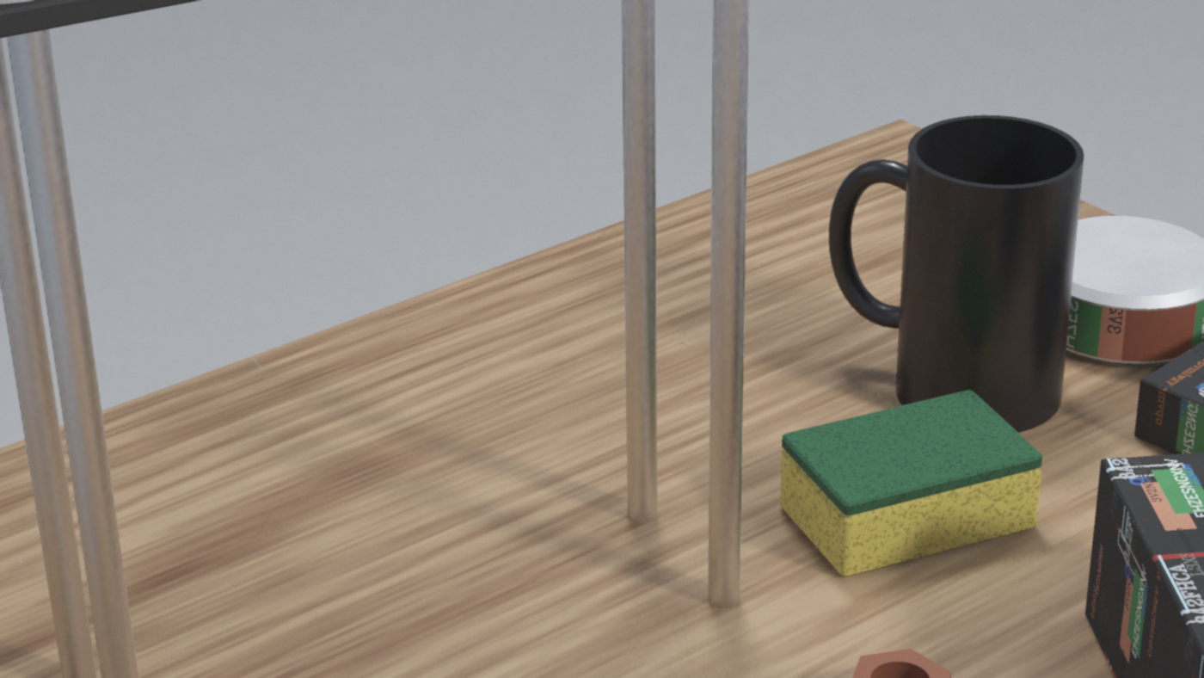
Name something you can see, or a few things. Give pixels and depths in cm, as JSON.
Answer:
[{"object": "mug", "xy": [976, 261], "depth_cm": 95.1}, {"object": "can", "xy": [1135, 292], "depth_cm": 102.2}]

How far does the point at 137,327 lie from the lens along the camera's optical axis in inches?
114.77

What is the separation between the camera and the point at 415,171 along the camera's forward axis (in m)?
3.29

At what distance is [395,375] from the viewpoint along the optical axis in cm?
104.0

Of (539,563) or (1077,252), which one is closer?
(539,563)

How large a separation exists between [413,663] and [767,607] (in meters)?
0.13

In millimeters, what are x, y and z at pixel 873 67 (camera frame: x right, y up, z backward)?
(408, 408, -3585)

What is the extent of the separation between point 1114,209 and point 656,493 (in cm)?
232.8

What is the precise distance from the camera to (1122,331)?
40.32 inches

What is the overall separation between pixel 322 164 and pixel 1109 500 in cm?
256.0

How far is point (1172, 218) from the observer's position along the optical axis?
123.18 inches

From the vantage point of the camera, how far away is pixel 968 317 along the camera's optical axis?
964 millimetres

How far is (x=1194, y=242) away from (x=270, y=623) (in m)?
0.45

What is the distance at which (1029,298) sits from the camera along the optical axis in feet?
3.15

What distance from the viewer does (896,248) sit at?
1.14 metres

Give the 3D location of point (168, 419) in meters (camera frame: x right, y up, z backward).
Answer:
(-0.184, -0.034, -1.010)

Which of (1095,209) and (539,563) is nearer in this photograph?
(539,563)

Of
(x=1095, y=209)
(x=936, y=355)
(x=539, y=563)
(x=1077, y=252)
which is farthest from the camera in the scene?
(x=1095, y=209)
